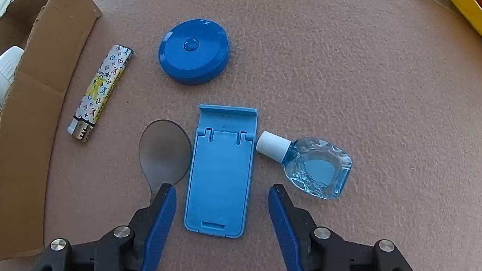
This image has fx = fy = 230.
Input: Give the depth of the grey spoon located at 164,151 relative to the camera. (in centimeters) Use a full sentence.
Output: The estimated depth of the grey spoon located at 164,151 from the camera is 13.7 centimeters.
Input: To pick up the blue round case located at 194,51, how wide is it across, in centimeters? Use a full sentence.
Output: The true width of the blue round case located at 194,51 is 4.8 centimeters.
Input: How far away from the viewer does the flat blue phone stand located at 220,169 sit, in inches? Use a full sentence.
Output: In camera coordinates, the flat blue phone stand located at 220,169 has a depth of 5.1 inches.
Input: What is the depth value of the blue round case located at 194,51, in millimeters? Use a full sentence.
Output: The blue round case located at 194,51 is at a depth of 141 millimeters.
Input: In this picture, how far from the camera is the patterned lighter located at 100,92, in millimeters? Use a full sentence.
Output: From the viewpoint of this photo, the patterned lighter located at 100,92 is 151 millimeters away.
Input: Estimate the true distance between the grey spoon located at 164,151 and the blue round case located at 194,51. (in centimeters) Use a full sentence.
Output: The Euclidean distance from the grey spoon located at 164,151 to the blue round case located at 194,51 measures 6.7 centimeters.
